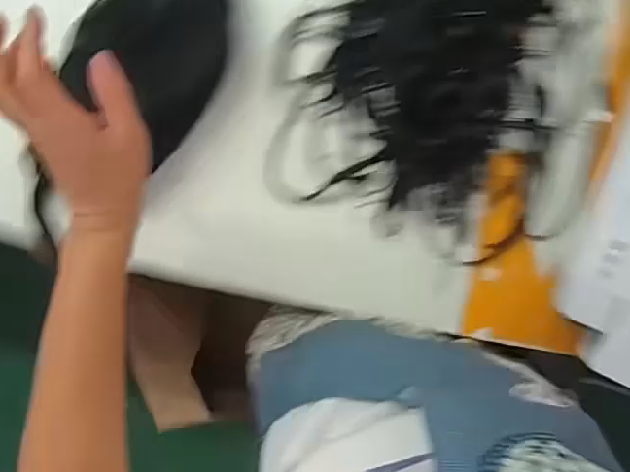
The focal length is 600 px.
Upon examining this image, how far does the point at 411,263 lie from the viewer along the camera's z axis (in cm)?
54.0

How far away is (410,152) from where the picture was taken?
524 millimetres

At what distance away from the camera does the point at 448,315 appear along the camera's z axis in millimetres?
548

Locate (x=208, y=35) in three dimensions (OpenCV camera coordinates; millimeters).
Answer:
(-98, -184, 523)

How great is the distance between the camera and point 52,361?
0.347 meters

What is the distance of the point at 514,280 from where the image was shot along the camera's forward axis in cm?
53.8

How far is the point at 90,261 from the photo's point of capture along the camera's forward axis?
353 mm

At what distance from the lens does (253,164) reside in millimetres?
556

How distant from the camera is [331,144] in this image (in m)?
0.539

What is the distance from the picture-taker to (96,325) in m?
0.358

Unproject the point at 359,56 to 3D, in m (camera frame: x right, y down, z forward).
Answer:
(0.040, -0.161, 0.520)
